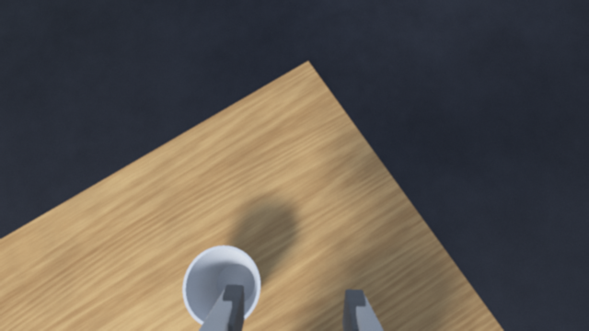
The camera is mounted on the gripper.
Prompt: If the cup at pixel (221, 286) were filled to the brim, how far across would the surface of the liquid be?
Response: about 42 millimetres

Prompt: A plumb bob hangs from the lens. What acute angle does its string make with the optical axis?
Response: about 17°

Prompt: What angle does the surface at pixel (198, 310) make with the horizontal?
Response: about 77°

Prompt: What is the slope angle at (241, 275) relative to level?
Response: about 0°

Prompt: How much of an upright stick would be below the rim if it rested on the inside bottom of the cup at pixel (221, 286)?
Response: about 34 millimetres

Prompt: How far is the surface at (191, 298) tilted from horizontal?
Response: about 77°

